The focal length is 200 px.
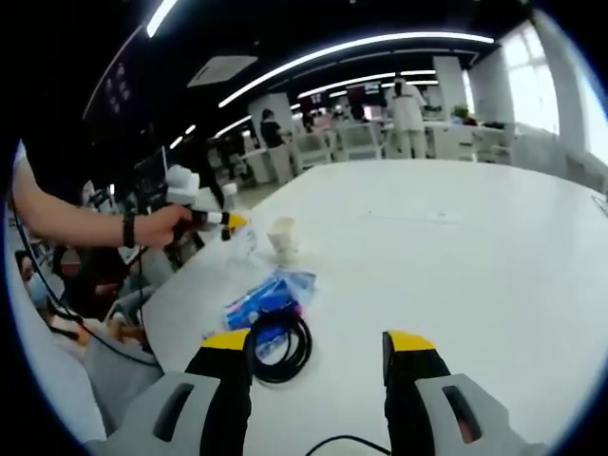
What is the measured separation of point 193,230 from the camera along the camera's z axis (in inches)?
14.78

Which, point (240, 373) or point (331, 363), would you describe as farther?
point (331, 363)

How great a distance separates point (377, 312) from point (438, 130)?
298.5 cm

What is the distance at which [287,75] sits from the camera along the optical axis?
3.857m

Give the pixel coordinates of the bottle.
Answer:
(245,235)

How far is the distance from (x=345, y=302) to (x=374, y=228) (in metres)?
0.219

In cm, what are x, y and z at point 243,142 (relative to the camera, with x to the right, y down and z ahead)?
(-172.5, -234.7, 435.4)

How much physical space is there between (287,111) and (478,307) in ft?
18.705

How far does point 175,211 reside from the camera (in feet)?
1.052

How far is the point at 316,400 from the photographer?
189mm

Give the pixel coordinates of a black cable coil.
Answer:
(279, 347)

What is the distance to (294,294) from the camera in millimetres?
323

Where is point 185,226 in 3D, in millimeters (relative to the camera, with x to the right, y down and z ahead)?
(-262, -24, 352)

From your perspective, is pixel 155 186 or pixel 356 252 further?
pixel 155 186

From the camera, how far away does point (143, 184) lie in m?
0.648

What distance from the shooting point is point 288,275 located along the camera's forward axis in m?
0.366

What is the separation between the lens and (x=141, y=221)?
0.887ft

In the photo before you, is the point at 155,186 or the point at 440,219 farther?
the point at 155,186

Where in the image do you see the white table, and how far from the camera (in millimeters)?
[447,247], 339 millimeters

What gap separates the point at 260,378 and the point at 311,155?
9.657 feet
